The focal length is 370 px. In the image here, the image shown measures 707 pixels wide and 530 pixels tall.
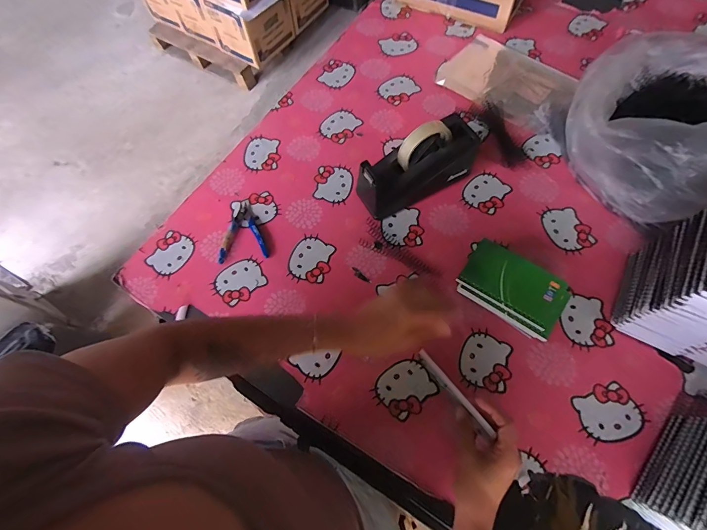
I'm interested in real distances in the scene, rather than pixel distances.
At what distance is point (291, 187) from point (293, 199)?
3.2 cm

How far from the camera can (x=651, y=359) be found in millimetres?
550

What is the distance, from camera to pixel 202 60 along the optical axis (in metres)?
2.276

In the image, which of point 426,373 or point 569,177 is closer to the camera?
point 426,373

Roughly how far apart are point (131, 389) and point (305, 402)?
24.1 centimetres

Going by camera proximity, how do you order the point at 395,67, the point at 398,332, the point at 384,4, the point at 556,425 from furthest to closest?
the point at 384,4
the point at 395,67
the point at 556,425
the point at 398,332

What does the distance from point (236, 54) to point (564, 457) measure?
7.593 feet

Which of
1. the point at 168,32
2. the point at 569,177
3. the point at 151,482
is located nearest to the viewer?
the point at 151,482

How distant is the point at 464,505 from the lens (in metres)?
0.432

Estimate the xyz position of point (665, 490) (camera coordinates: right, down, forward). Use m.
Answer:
(0.363, 0.262, 0.435)

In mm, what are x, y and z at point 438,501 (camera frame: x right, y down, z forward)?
(111, 308, 488)

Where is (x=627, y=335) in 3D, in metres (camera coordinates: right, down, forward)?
(0.415, 0.107, 0.565)

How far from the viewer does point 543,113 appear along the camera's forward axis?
0.727 metres

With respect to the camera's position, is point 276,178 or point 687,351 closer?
point 687,351

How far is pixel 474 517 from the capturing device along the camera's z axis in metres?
0.421

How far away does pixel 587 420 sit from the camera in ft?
1.709

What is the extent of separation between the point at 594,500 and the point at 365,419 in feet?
1.022

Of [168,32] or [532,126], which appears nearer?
[532,126]

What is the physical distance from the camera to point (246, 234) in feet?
2.213

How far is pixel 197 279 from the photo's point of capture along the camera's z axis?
645 millimetres

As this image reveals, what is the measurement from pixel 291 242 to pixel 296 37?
2082mm

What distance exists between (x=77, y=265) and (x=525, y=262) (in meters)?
1.969

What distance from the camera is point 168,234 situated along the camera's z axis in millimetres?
690
